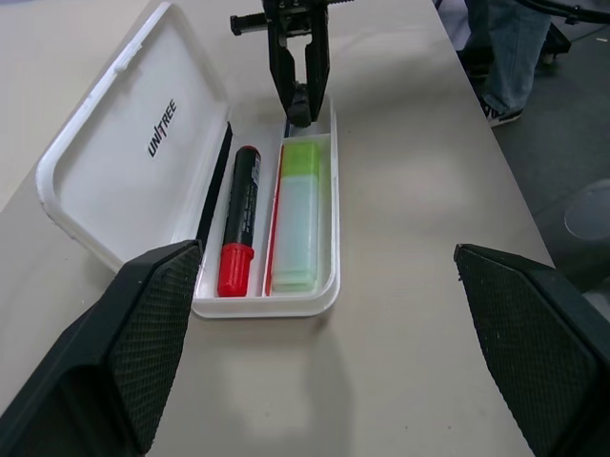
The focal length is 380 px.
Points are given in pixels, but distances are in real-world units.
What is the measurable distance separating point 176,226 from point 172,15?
0.460ft

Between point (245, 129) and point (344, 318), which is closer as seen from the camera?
point (344, 318)

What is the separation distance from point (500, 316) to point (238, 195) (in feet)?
0.628

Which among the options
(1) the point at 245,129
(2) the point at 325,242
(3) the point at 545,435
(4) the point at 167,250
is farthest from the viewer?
(1) the point at 245,129

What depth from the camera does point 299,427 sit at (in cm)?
17.7

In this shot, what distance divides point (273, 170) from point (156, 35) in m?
0.113

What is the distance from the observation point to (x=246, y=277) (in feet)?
0.703

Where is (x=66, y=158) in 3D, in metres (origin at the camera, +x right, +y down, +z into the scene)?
(-0.098, -0.030, 0.153)

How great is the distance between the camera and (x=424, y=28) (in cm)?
39.1

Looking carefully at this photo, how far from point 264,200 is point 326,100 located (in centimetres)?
11.2

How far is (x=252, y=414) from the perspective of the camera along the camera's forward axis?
0.600 feet

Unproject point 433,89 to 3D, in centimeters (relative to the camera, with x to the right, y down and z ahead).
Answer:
(10.9, -12.0, 31.8)

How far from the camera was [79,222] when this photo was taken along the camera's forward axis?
15.6cm

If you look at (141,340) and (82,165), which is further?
(82,165)

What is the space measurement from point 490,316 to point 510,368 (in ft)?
0.040

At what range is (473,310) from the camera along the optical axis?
0.095 m

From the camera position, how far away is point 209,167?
26.4cm

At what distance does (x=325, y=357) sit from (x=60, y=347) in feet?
0.497

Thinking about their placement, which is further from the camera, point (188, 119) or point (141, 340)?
point (188, 119)

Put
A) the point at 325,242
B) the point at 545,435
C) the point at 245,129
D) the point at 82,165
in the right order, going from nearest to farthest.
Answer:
the point at 545,435 < the point at 82,165 < the point at 325,242 < the point at 245,129

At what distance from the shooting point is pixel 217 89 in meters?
0.292

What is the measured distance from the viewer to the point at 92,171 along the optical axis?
0.169m

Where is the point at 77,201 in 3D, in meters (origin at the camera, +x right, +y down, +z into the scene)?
(-0.096, -0.012, 0.157)
